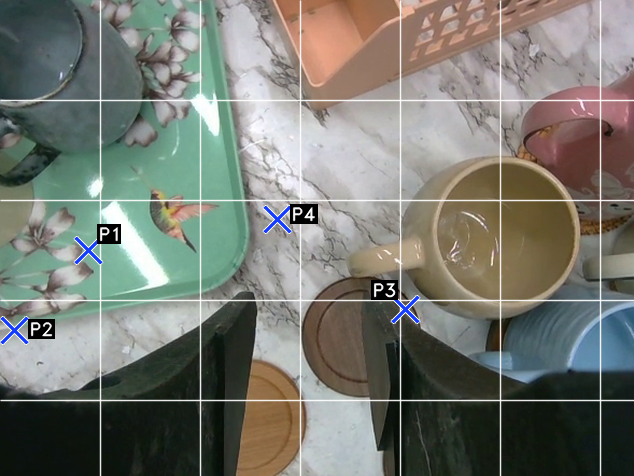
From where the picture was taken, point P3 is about 0.319 m away.
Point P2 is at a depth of 0.327 m.
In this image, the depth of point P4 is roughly 0.334 m.
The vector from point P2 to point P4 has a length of 0.219 m.
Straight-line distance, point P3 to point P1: 0.248 m.
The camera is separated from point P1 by 0.329 m.
